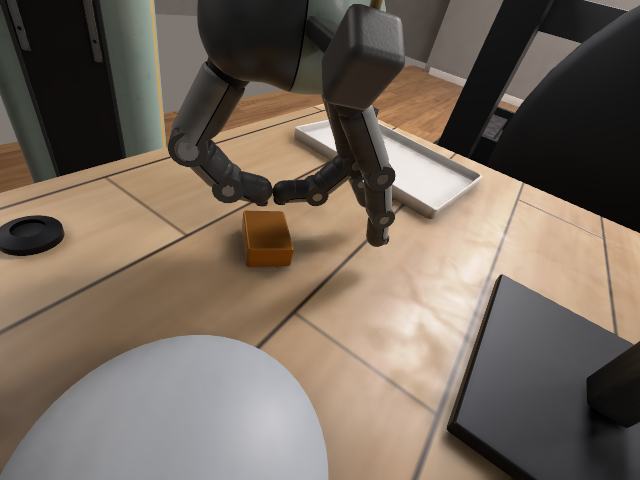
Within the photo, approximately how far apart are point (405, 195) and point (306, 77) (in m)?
0.21

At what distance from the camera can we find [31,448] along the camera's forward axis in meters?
0.11

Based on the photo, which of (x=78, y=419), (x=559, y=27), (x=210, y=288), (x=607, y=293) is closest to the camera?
(x=78, y=419)

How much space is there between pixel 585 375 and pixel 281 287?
202 mm

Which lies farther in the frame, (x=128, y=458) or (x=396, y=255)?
(x=396, y=255)

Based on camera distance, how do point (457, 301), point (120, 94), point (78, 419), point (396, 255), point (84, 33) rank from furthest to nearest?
point (120, 94) → point (84, 33) → point (396, 255) → point (457, 301) → point (78, 419)

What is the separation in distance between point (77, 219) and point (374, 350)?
22.2 cm

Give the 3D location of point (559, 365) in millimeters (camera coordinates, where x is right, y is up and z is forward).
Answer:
(153, -80, 213)

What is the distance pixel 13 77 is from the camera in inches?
19.75

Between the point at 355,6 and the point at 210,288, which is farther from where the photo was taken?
the point at 210,288

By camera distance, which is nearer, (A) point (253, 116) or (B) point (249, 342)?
(B) point (249, 342)

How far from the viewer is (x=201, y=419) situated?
122 mm

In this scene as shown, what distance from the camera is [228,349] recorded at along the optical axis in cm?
15.2

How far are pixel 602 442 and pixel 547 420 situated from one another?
0.03 m

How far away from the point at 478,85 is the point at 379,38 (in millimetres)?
1244

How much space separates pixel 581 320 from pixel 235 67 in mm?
290

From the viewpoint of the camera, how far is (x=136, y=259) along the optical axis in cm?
21.9

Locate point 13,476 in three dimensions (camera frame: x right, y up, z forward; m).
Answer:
(-0.097, -0.075, 0.106)

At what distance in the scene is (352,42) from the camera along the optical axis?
91mm

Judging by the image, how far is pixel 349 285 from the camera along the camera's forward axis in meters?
0.24

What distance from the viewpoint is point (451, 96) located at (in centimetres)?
416.3

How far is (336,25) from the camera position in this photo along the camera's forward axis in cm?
12.7

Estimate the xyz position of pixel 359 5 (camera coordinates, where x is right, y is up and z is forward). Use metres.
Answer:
(0.011, 0.065, 0.093)
